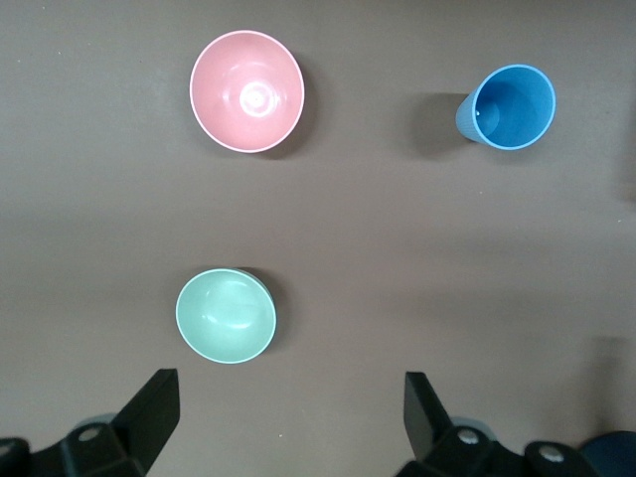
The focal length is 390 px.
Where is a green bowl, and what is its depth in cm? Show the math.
Location: (226, 312)
Edge pixels: (176, 316), (275, 316)
Size in pixels = 275 - 176 = 99 px
Physical size ≈ 13.4 cm
Distance = focal length · physical size / size in pixels = 390 · 13.4 / 99 = 52.8 cm
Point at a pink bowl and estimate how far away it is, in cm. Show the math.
Location: (245, 79)
Edge pixels: (246, 31), (246, 152)
Size in pixels = 152 - 31 = 121 px
Physical size ≈ 13.7 cm
Distance = focal length · physical size / size in pixels = 390 · 13.7 / 121 = 44.2 cm
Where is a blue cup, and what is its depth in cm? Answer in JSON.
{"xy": [507, 113], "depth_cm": 46.3}
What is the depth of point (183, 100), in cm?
50.4
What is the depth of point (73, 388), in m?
0.61
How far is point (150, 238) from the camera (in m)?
0.55
